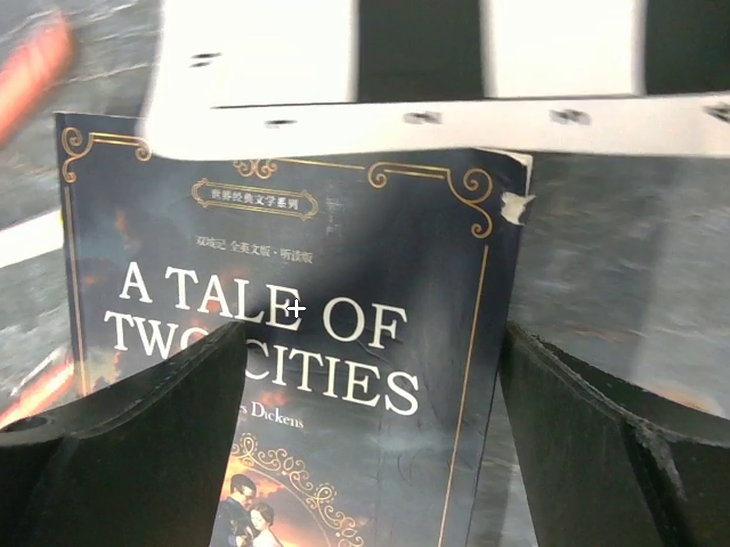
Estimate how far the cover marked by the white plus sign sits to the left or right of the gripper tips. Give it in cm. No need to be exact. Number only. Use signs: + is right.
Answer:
-2
